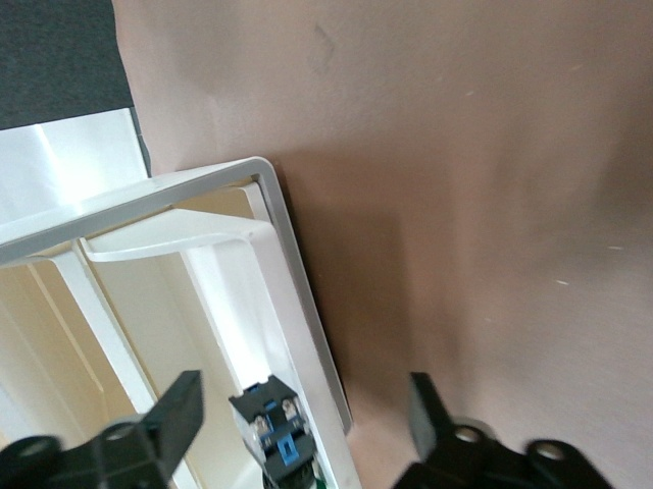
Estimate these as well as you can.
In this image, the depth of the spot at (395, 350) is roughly 279 mm.
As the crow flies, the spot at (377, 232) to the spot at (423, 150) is 69 mm.
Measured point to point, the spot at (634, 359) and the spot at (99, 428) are 429 mm apart.
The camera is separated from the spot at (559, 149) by 141 mm.
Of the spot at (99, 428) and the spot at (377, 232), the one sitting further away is the spot at (99, 428).
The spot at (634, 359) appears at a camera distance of 147 mm.
